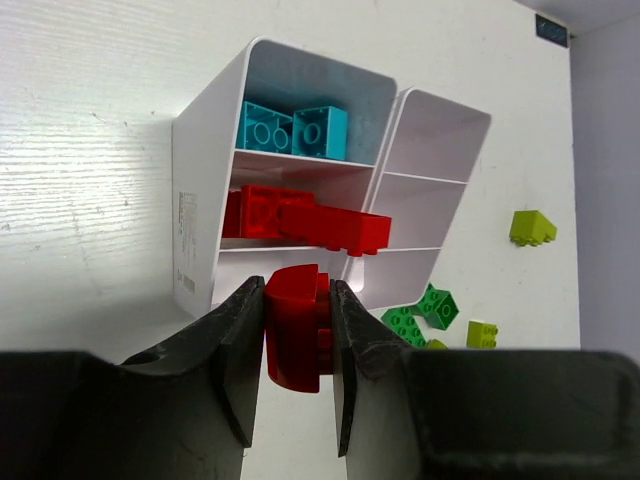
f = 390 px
whats closer to the camera point (497, 219) or point (366, 40)
Answer: point (366, 40)
What's the front-to-back distance from point (170, 37) to point (290, 430), relative to the camera? Round it.
Answer: 0.07 metres
Determine whether point (408, 108) is positioned at a distance of less than 0.13 metres from the camera.
Answer: no
What's the distance to point (387, 202) from the camera position? Round it.
Answer: 0.36 metres
If I'm looking through this camera, how far away is point (219, 194)? Round it.
Answer: 0.20 metres
Estimate the true distance between point (290, 430) and point (408, 108). Round it.
Answer: 0.28 metres
How far apart are point (219, 194) and point (170, 37) in real space, point to point? Round it.
Answer: 0.16 metres
